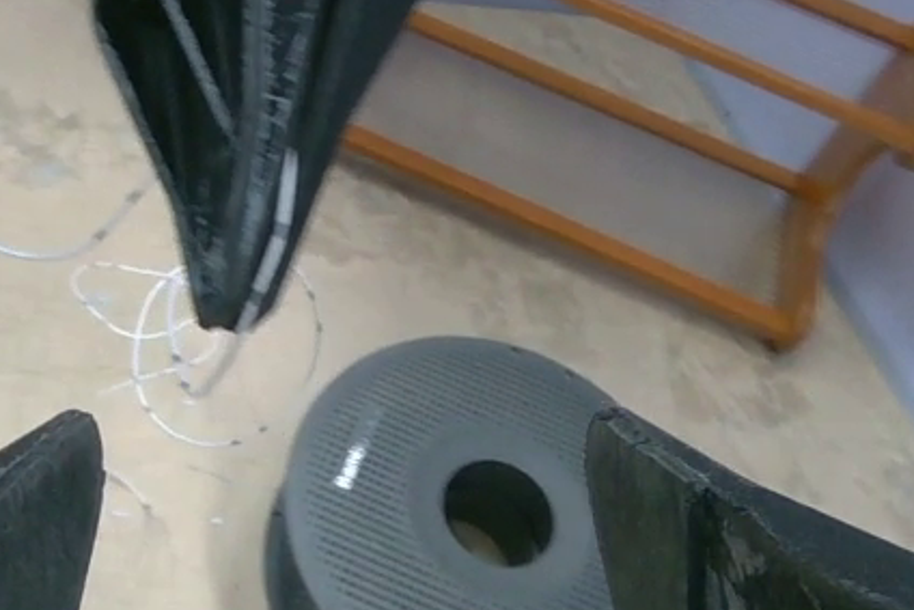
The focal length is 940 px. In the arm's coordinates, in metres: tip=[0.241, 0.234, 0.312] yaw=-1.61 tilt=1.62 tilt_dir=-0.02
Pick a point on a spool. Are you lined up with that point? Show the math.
Spool: at (434, 563)
Where the gripper would land, going straight down: below the picture
Offset right in the picture ≈ 0.084 m
Offset up in the picture ≈ 0.103 m
Picture right, in the arm's axes = (cos(yaw), sin(yaw)) = (cos(-1.61), sin(-1.61)) = (-0.039, -0.999)
Picture up, in the arm's axes = (-sin(yaw), cos(yaw)) = (0.999, -0.039)
Move = offset right × picture right + offset up × picture up = 0.084 × (-0.039, -0.999) + 0.103 × (0.999, -0.039) = (0.100, -0.088) m
New position = tip + move = (0.241, 0.234) + (0.100, -0.088) = (0.341, 0.146) m
Length of the move = √(0.100² + (-0.088)²) = 0.133 m
Lined up (within 0.02 m)? 0.133 ≥ 0.02, so no
